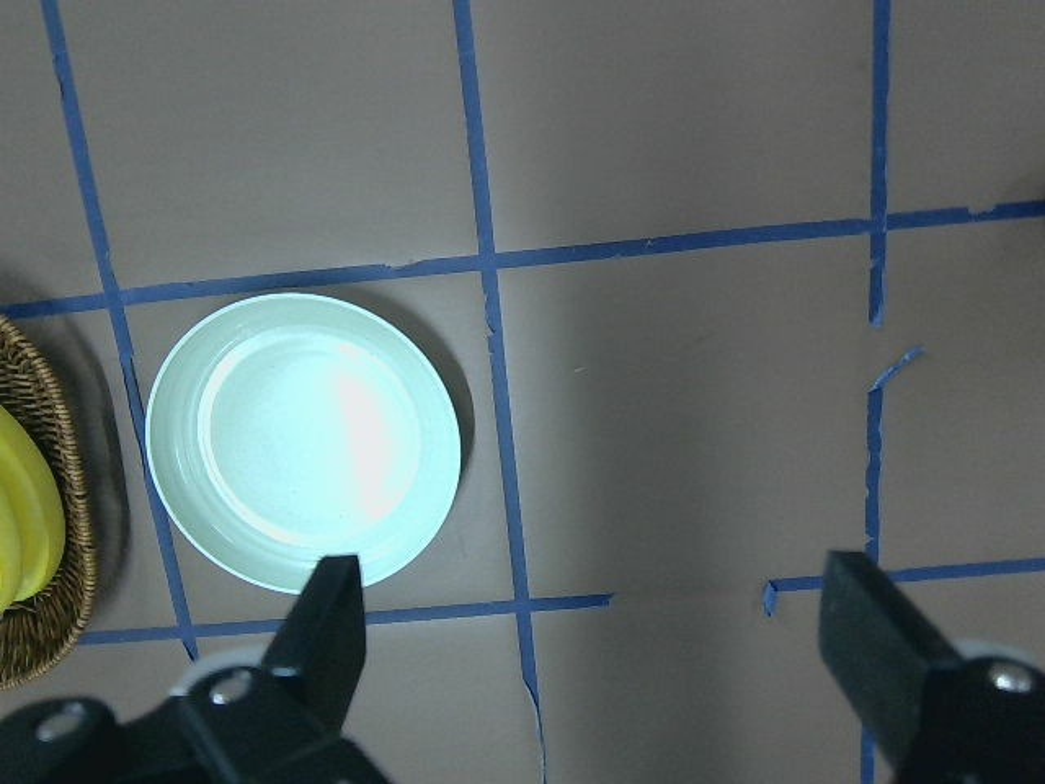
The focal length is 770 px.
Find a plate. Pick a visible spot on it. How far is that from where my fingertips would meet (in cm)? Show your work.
Where the fingertips would meet: at (590, 574), depth ≈ 15.9 cm
Plate: at (302, 436), depth ≈ 49.4 cm
Ahead = object depth − fingertip depth = 49.4 − 15.9 = 33.5 cm
Right of the fingertips ≈ -16.2 cm
Down from the fingertips ≈ -0.8 cm
Straight-line distance = √(ahead² + right² + down²) = √(33.5² + (-16.2)² + (-0.8)²) = 37.2 cm
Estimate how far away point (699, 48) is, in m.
0.442
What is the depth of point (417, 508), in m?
0.495
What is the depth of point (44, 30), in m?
0.445
